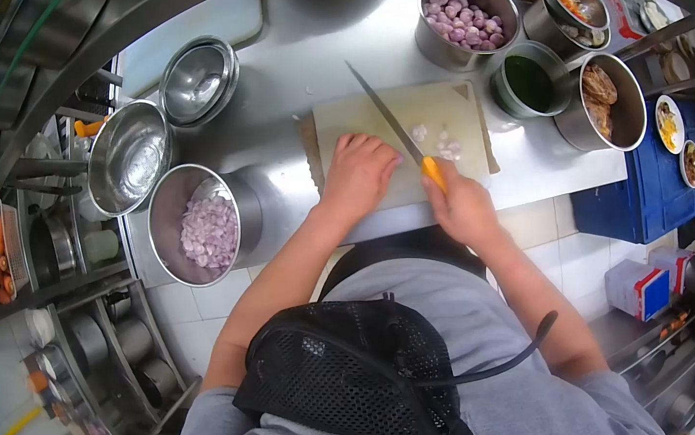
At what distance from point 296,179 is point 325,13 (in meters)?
0.349

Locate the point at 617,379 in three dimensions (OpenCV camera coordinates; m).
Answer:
(0.308, 0.195, 0.205)

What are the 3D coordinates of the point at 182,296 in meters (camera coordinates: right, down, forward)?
(-0.936, 0.419, 1.449)

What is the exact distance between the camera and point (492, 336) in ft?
0.858

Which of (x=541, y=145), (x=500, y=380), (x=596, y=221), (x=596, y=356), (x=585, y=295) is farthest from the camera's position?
(x=585, y=295)

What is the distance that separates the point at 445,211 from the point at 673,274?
1.989m

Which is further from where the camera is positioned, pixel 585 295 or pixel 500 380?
pixel 585 295

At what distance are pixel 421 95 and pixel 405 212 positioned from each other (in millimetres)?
213

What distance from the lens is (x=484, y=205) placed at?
39.3cm

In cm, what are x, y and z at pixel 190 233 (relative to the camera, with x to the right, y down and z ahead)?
(-30.7, 2.8, 52.6)

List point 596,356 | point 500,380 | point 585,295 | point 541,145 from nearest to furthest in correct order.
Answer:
1. point 500,380
2. point 596,356
3. point 541,145
4. point 585,295

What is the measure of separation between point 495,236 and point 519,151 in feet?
0.785

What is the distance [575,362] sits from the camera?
27.9 cm

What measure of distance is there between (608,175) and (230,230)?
808 millimetres

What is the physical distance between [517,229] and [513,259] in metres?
1.254

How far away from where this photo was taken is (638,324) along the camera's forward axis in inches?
44.48

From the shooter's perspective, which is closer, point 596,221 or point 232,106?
point 232,106

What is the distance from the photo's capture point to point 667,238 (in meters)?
1.170

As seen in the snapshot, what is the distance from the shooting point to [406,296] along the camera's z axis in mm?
316

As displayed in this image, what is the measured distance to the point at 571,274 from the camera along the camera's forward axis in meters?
1.308

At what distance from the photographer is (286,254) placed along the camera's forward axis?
0.400 metres

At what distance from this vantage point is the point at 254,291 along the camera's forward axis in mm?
375
